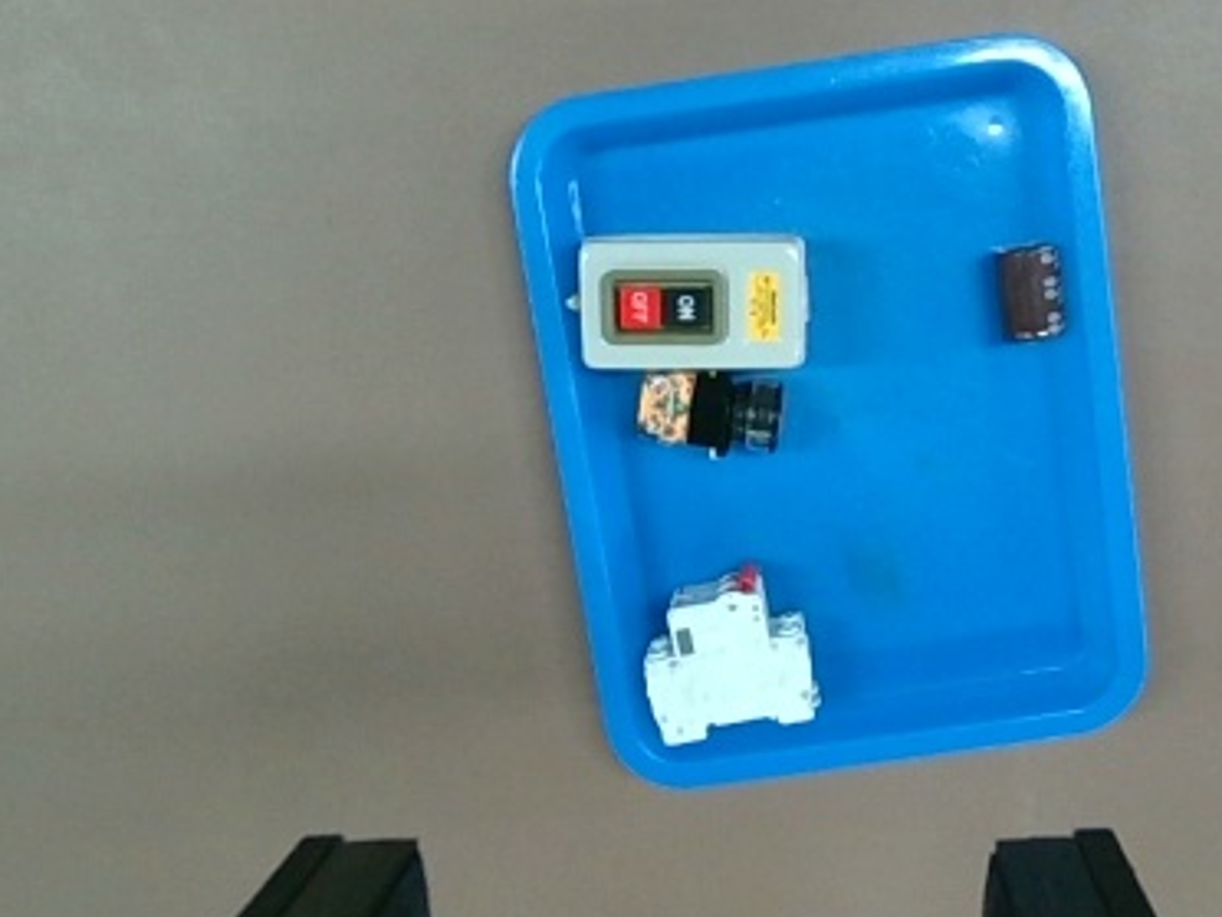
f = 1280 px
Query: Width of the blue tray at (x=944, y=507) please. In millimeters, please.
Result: I'd estimate 262 mm.
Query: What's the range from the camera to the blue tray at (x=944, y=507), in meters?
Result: It's about 0.629 m away.
